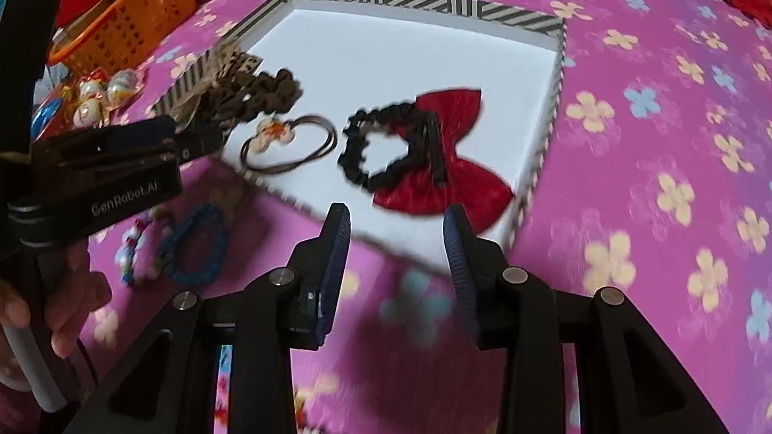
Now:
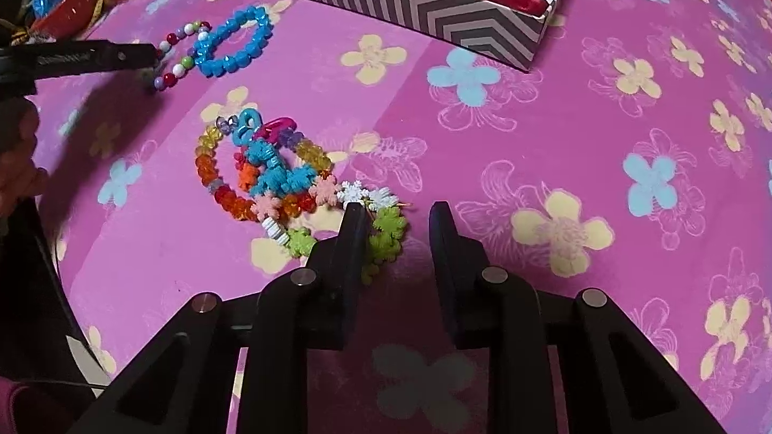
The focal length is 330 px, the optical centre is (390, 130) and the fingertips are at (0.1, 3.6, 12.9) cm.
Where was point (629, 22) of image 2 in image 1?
[613, 172]
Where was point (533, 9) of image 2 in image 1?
[491, 211]
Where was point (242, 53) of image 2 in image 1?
[204, 270]
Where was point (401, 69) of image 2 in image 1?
[352, 304]
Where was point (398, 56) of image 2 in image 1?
[350, 286]
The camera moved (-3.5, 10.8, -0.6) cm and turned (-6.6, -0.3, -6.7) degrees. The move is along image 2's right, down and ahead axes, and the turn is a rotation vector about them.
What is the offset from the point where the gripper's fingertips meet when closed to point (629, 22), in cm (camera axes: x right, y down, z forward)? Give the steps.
Same point in image 1: (613, 172)
Lens distortion: too large to triangulate
Estimated depth ≈ 19.4 cm
Right of the camera ≈ 18.4 cm
Down from the camera ≈ -8.3 cm
From the fingertips = (right, down, depth) − fingertips = (18.4, -8.3, 19.4) − (0.1, 3.6, 12.9) = (18.3, -11.9, 6.5) cm
Between the fingers? no
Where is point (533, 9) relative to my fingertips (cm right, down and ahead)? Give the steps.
Same point in image 1: (491, 211)
Lens distortion: too large to triangulate
Estimated depth ≈ 18.5 cm
Right of the camera ≈ 9.0 cm
Down from the camera ≈ -7.7 cm
From the fingertips = (right, down, depth) − fingertips = (9.0, -7.7, 18.5) − (0.1, 3.6, 12.9) = (8.9, -11.3, 5.6) cm
Between the fingers? no
